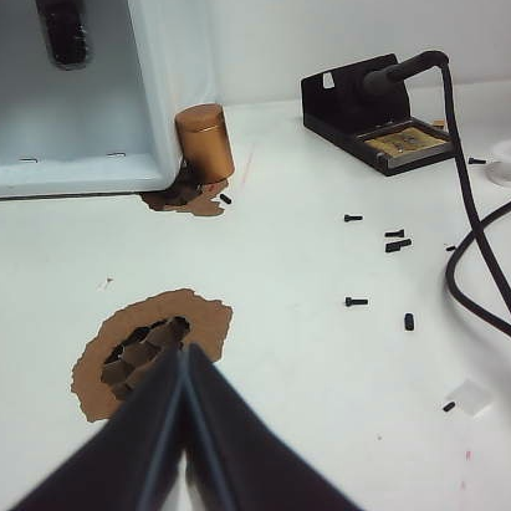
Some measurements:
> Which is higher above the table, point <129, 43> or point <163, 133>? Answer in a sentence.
It's point <129, 43>.
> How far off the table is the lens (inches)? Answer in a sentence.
The camera is at 9.6 inches.
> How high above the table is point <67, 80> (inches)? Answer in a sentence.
It's 4.4 inches up.
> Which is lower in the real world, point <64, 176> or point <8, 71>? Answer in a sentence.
It's point <64, 176>.
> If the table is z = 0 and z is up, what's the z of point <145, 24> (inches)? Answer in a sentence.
It's 6.2 inches up.
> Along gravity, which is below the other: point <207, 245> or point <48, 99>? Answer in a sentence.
It's point <207, 245>.
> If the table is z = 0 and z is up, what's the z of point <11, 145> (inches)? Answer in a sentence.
Its height is 1.6 inches.
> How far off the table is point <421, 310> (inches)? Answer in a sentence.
It's 0.0 inches up.
